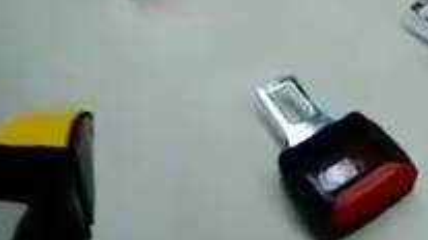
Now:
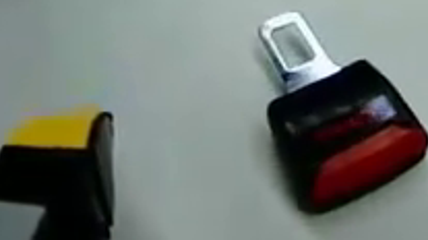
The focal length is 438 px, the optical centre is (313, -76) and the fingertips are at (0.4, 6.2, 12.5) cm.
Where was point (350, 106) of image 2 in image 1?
[350, 150]
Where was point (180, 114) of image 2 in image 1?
[194, 171]
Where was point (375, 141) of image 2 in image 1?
[374, 177]
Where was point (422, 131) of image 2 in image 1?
[412, 165]
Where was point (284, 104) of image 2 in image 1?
[292, 154]
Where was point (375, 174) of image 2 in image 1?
[375, 206]
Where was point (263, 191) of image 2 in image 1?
[277, 230]
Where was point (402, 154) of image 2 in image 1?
[396, 186]
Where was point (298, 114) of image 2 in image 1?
[306, 161]
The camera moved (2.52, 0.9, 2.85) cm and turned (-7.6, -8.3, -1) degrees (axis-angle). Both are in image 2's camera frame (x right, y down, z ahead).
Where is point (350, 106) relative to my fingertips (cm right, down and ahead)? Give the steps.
Same point in image 1: (350, 150)
Lens distortion: large, but it mostly cancels out here
Corrected for the turn = (350, 150) rotated by (7.6, 8.3, 1) degrees = (408, 86)
Parallax in x = 408 − 350 = 58 px
Pixels from centre = 408 − 313 = 95 px
Depth = (focal length × move right − pixels from centre × move ahead) ÷ parallax = (438 × 2.52 − 95 × 2.85) ÷ 58 = (1103.76 − 270.75) ÷ 58 = 833.01 ÷ 58 = 14.4 cm
Right of the camera ≈ 1.3 cm
Down from the camera ≈ 6.3 cm
From the fingertips = (right, down, depth) − fingertips = (1.3, 6.3, 14.4) − (0.4, 6.2, 12.5) = (0.9, 0.1, 1.9) cm
Is that point where the fingertips would close? no
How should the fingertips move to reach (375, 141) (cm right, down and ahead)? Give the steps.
Same point in image 1: (374, 177)
Lens distortion: large, but it mostly cancels out here
Corrected for the turn = (374, 177) rotated by (7.6, 8.3, 1) degrees = (430, 112)
Parallax in x = 430 − 375 = 55 px
Pixels from centre = 430 − 313 = 117 px
Depth = (focal length × move right − pixels from centre × move ahead) ÷ parallax = (438 × 2.52 − 117 × 2.85) ÷ 55 = (1103.76 − 333.45) ÷ 55 = 770.31 ÷ 55 = 14.0 cm
Right of the camera ≈ 2.2 cm
Down from the camera ≈ 7.7 cm
From the fingertips = (right, down, depth) − fingertips = (2.2, 7.7, 14.0) − (0.4, 6.2, 12.5) = (1.8, 1.5, 1.5) cm
Is that point where the fingertips would close? maybe
